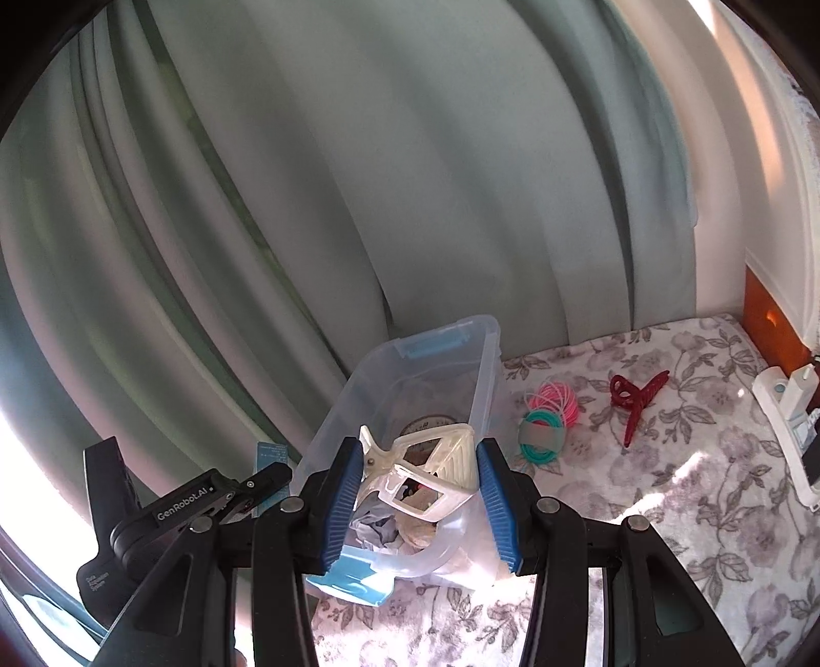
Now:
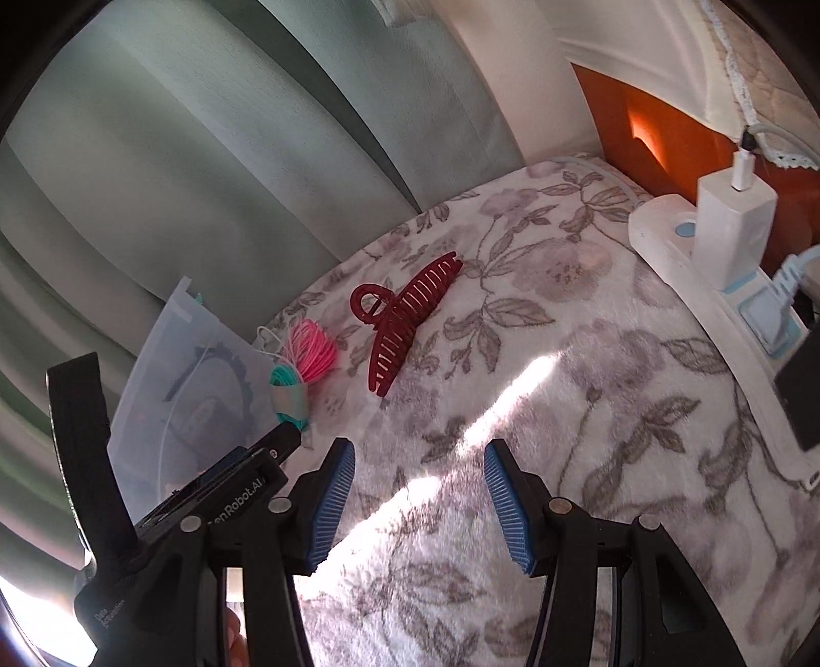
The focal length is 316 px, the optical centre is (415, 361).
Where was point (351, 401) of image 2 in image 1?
[596, 447]
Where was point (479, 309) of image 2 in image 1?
[679, 408]
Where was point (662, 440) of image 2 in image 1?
[756, 482]
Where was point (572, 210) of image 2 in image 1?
[725, 360]
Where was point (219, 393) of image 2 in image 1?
[501, 418]
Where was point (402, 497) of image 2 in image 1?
[640, 504]
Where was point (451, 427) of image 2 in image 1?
[668, 469]
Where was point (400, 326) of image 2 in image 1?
[638, 409]
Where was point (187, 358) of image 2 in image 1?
[494, 383]
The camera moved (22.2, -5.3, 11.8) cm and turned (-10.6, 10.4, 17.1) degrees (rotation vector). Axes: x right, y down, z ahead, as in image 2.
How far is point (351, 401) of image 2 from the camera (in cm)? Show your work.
Match in image 1: (596, 447)
Lens distortion: too large to triangulate
Depth ~ 25.5 cm
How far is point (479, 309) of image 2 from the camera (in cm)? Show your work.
Match in image 1: (679, 408)
Lens distortion: too large to triangulate
Depth ~ 22.3 cm
